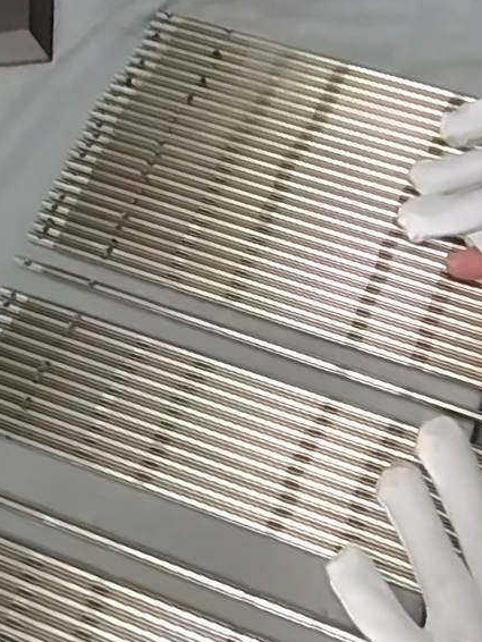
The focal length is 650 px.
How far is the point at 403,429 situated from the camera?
0.275m

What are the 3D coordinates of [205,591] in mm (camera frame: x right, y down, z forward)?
(-14, 113, 271)

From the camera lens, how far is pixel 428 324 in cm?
28.7

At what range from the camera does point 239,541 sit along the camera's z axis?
274 millimetres

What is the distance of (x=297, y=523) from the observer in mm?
271

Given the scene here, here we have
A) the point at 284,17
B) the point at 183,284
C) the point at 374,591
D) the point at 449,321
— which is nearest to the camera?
the point at 374,591

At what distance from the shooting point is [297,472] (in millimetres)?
278

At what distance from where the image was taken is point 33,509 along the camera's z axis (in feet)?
0.974

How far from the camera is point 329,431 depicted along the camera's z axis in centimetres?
28.1

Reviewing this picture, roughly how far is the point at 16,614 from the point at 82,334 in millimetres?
122

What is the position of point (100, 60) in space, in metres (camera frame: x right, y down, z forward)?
(-0.070, -0.134, 0.365)

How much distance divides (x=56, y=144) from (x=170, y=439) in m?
0.164

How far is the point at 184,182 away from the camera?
0.332 metres

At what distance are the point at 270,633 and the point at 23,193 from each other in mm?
237

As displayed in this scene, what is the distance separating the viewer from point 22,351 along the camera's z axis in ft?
1.046

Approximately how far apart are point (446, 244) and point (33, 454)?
20.8cm

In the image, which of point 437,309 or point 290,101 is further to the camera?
point 290,101

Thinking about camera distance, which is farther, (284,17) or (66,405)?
(284,17)

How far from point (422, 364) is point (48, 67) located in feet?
0.815

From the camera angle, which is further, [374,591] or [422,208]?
[422,208]

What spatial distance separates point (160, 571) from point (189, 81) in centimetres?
23.9

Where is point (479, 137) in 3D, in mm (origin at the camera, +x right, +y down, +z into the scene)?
(114, -87, 304)

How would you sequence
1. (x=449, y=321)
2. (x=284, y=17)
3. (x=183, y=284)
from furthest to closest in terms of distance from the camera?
(x=284, y=17), (x=183, y=284), (x=449, y=321)
